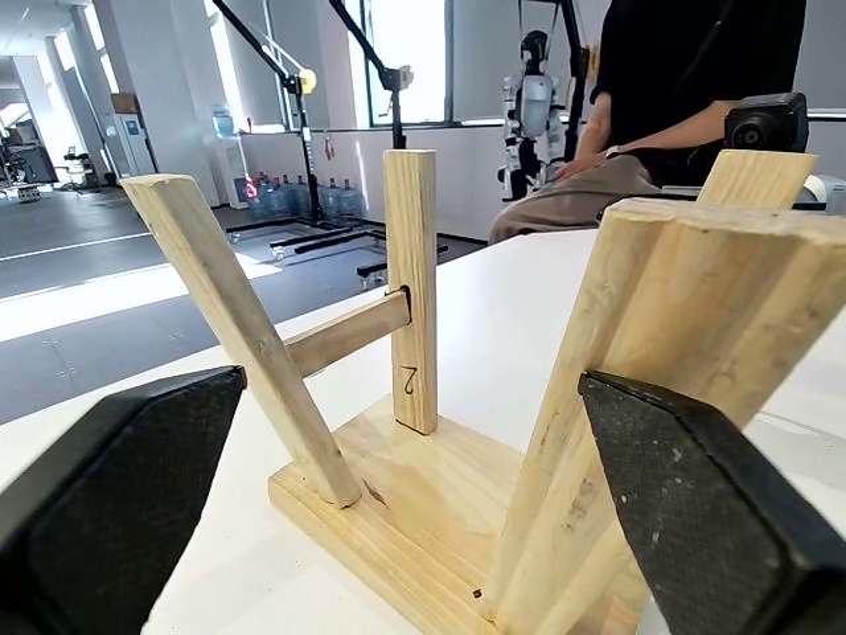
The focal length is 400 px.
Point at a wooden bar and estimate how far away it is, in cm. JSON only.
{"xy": [327, 343], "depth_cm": 21.3}
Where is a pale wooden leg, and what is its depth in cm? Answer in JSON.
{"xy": [703, 311], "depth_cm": 7.8}
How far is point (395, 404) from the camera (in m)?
0.319
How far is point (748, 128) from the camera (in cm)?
23.6
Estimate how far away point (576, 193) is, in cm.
95.5
